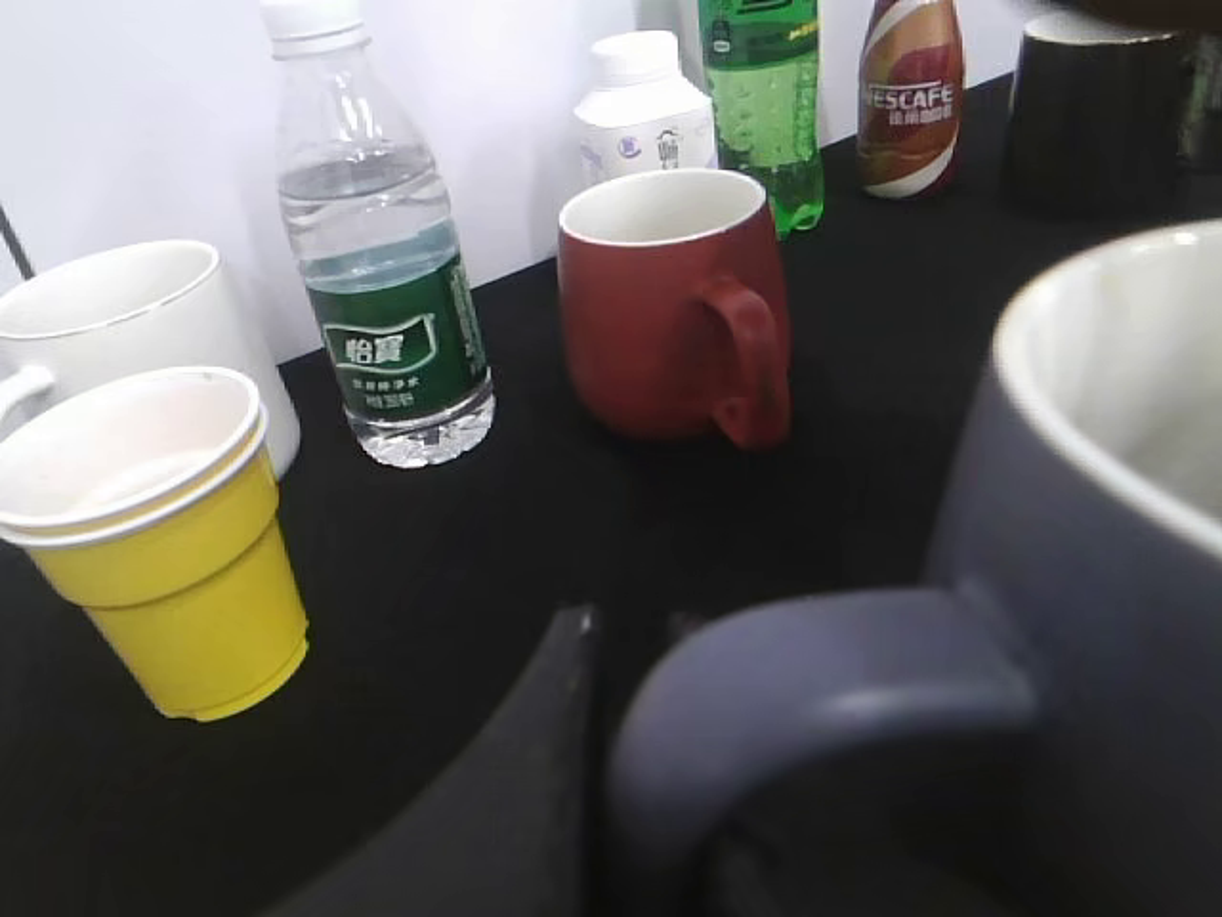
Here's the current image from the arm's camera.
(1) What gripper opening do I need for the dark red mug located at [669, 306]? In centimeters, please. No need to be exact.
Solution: Probably around 8 cm.
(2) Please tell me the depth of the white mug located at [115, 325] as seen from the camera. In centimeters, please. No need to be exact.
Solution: Somewhere near 31 cm.
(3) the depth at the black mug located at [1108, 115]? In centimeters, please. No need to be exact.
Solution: Approximately 45 cm.
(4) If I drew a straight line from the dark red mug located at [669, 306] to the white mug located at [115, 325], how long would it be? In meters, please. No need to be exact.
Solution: They're about 0.18 m apart.
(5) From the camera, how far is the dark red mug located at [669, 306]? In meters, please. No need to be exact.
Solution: Roughly 0.32 m from the viewpoint.
